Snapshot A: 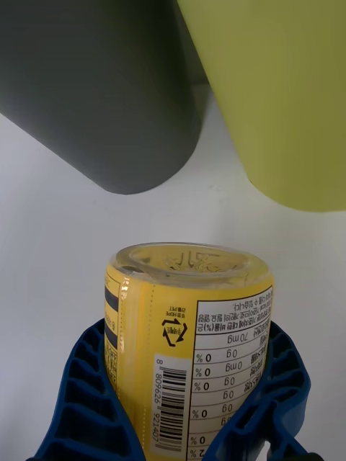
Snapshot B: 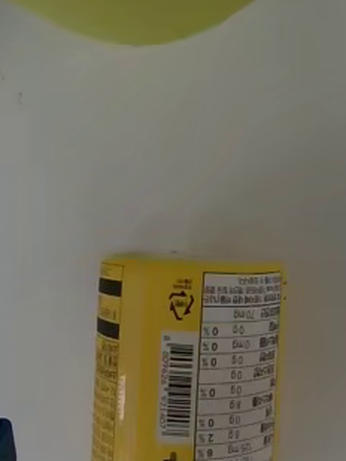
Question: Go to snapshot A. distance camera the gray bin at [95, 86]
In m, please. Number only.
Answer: 0.201

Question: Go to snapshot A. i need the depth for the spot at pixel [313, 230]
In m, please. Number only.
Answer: 0.247

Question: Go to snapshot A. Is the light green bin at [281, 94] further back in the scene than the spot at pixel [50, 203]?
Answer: Nope.

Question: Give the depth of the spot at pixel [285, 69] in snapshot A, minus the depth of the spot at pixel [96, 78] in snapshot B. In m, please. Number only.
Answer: -0.134

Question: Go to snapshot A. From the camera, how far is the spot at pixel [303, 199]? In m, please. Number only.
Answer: 0.237

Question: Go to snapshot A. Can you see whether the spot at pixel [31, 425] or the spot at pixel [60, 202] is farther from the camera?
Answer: spot at pixel [60, 202]

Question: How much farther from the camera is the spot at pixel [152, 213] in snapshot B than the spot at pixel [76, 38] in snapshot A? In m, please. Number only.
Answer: 0.074

